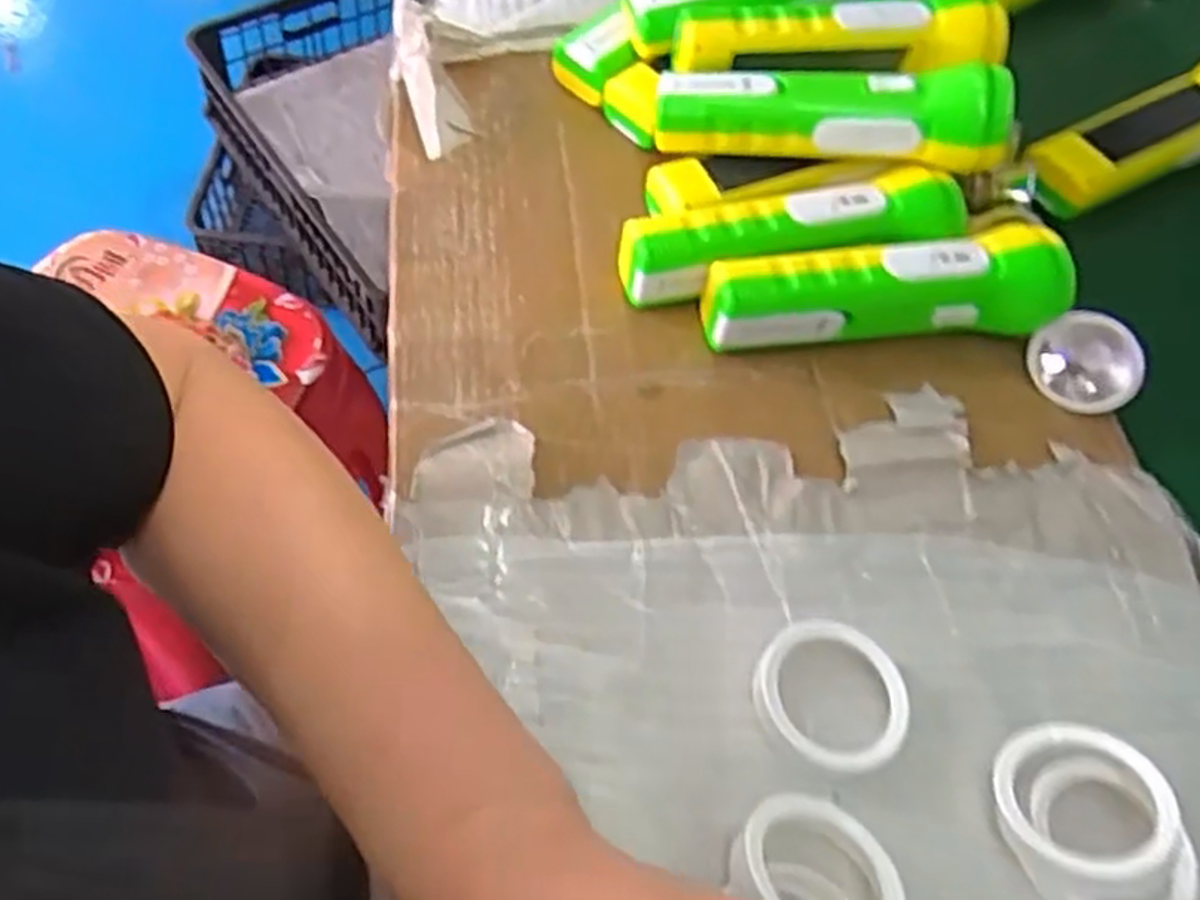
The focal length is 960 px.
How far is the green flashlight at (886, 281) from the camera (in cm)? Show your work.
Edge pixels: (701, 296), (1076, 274)
Physical size ≈ 17.4 cm
Size in the image = √((1076 - 701)² + (296 - 274)²) = 376 px
Depth = focal length × physical size / size in the image = 960 × 17.4 / 376 = 44.4 cm
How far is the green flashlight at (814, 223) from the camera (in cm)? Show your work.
Edge pixels: (617, 267), (964, 202)
Physical size ≈ 17.0 cm
Size in the image = √((964 - 617)² + (267 - 202)²) = 353 px
Depth = focal length × physical size / size in the image = 960 × 17.0 / 353 = 46.2 cm
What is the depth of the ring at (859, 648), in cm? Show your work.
Edge pixels: (753, 698), (909, 698)
Physical size ≈ 5.7 cm
Size in the image = 909 - 753 = 156 px
Depth = focal length × physical size / size in the image = 960 × 5.7 / 156 = 35.1 cm
